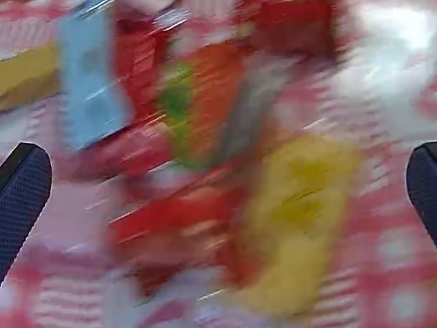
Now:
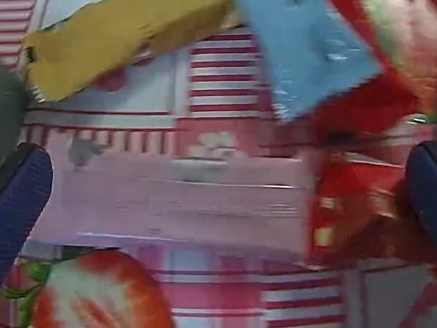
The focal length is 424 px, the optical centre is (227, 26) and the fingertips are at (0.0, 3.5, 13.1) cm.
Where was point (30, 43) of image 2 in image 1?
out of view
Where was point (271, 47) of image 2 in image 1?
[69, 105]
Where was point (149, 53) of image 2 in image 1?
[7, 104]
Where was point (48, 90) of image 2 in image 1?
out of view
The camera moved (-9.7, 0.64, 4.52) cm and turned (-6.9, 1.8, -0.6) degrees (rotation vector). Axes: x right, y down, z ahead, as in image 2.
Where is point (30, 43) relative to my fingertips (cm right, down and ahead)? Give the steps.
Match in image 1: out of view, so can't triangulate
Estimated depth ~ 15.9 cm
Right of the camera ~ -8.0 cm
Down from the camera ~ 0.7 cm
From the fingertips = (right, down, depth) - fingertips = (-8.0, 0.7, 15.9) - (0.0, 3.5, 13.1) = (-8.0, -2.8, 2.8) cm
If I closed now, would that point be between the fingertips? no
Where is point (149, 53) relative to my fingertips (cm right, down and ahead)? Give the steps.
Match in image 1: (7, 104)
Lens distortion: too large to triangulate
Estimated depth ~ 16.0 cm
Right of the camera = (x - centre x) * depth / focal length = (149 - 227) * 16.0 / 424 = -2.9 cm
Down from the camera = (y - centre y) * depth / focal length = (53 - 26) * 16.0 / 424 = 1.0 cm
From the fingertips = (right, down, depth) - fingertips = (-2.9, 1.0, 16.0) - (0.0, 3.5, 13.1) = (-2.9, -2.5, 2.9) cm
If I closed now, would that point be between the fingertips? no
